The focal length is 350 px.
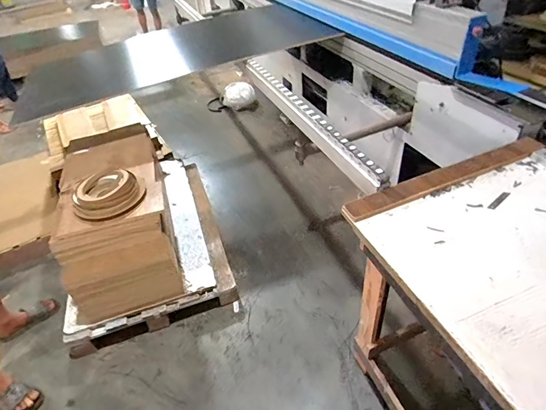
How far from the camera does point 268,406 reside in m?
1.480

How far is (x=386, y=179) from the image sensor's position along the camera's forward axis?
1067 mm

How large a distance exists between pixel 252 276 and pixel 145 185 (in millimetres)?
758

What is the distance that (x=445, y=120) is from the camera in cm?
158.3

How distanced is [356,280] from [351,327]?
0.307 m

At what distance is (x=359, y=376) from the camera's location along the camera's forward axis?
1.533 metres

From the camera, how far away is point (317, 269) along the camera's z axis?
1987 mm

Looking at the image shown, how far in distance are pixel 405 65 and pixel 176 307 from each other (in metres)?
1.662

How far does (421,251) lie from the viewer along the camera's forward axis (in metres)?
0.918

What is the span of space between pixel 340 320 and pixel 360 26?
1578 mm

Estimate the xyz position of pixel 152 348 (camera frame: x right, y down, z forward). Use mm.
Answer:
(-582, 695, 1705)

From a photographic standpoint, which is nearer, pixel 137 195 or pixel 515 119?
pixel 515 119

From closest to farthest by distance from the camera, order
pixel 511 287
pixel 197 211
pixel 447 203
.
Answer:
1. pixel 511 287
2. pixel 447 203
3. pixel 197 211

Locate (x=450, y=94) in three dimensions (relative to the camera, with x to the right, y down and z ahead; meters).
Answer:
(0.767, -0.476, 1.526)

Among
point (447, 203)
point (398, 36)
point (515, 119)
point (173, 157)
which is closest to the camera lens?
point (447, 203)

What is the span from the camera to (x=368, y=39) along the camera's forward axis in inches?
76.48

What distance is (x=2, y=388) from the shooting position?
1.541 metres

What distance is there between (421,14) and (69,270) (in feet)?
6.188

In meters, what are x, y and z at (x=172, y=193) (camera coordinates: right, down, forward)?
(-0.681, -0.075, 2.402)

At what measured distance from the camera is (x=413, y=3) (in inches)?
61.87

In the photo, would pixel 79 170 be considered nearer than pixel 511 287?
No

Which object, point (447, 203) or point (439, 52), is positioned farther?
point (439, 52)

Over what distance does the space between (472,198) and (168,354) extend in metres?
1.439
